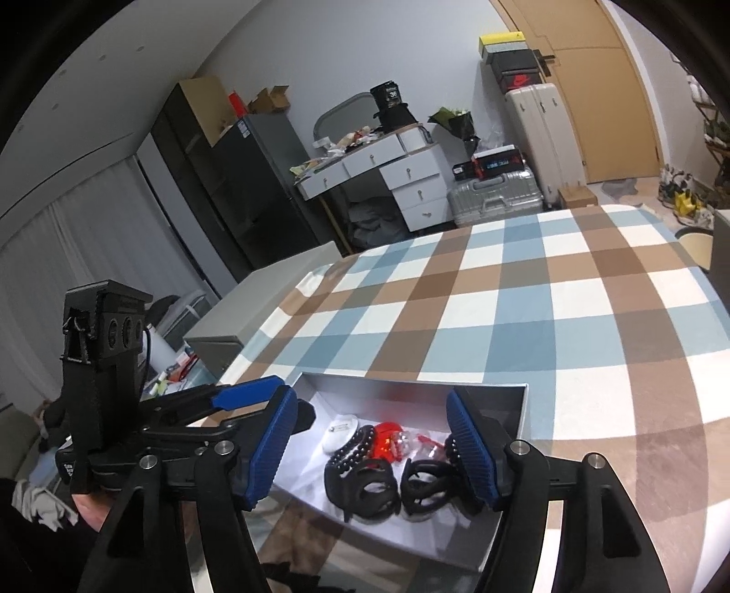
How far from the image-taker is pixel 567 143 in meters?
0.975

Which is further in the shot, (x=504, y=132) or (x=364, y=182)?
(x=364, y=182)

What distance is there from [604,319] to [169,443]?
33.5 centimetres

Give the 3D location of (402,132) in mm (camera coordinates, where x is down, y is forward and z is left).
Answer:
(-1041, 1342, -165)

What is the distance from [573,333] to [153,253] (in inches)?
144.56

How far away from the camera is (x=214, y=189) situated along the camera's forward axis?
2.055 m

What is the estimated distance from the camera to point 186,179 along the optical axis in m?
2.075

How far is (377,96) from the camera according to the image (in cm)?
126.6

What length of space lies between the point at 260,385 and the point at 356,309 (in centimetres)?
24.5

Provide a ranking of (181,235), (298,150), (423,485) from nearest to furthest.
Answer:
(423,485)
(298,150)
(181,235)

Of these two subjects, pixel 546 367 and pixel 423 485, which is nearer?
pixel 423 485

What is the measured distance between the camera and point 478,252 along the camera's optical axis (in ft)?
1.309

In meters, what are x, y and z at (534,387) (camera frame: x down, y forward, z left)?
(0.054, 0.188, -0.124)

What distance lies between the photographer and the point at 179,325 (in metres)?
1.422

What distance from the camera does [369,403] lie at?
213 millimetres

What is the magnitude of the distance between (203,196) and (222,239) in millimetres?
494

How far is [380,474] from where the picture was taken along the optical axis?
16.2cm

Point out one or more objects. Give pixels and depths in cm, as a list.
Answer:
- badge [340, 435]: 23.1 cm
